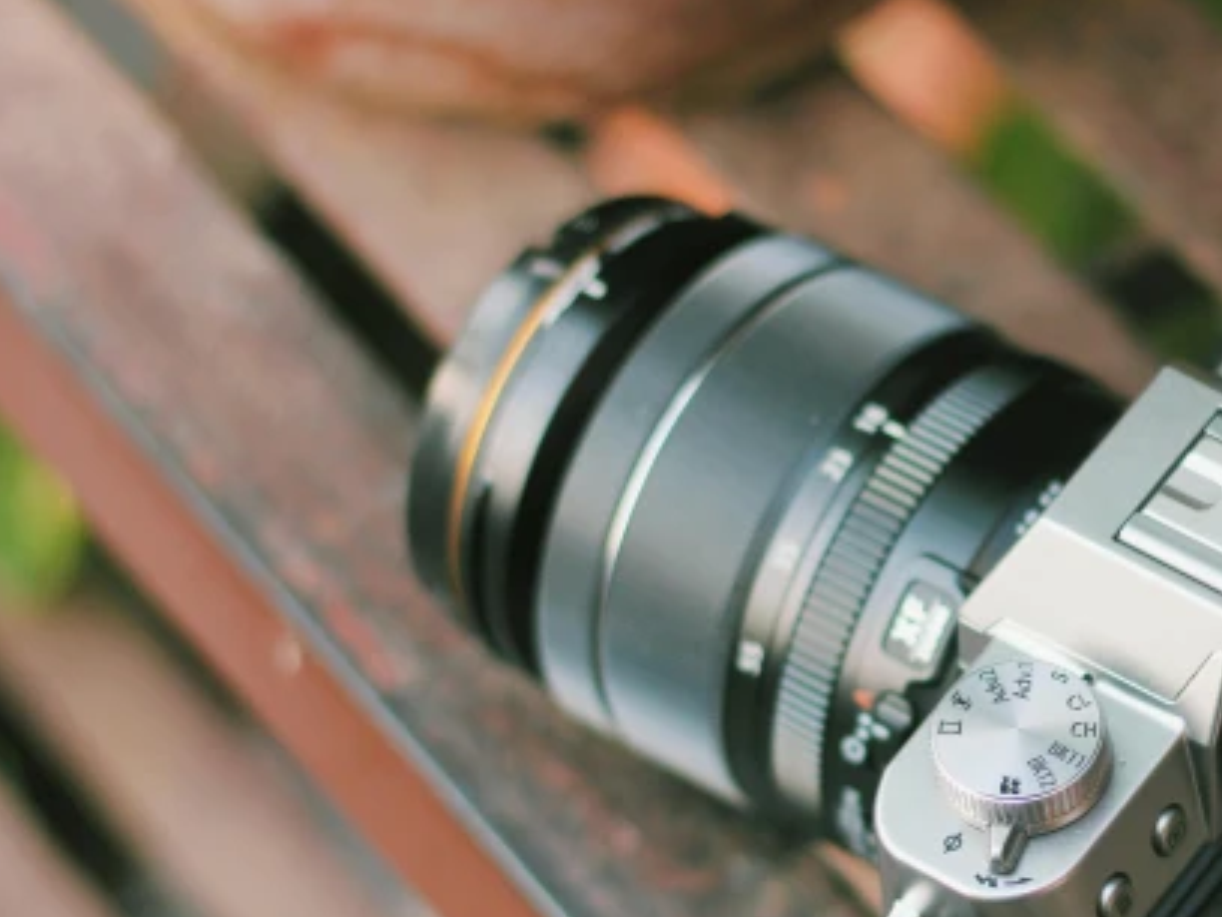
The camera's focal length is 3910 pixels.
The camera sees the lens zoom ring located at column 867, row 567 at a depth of 493 mm.
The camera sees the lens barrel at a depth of 502 mm.
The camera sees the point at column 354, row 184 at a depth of 597 mm.
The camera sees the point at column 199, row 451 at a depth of 577 mm.
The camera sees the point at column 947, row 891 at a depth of 451 mm.
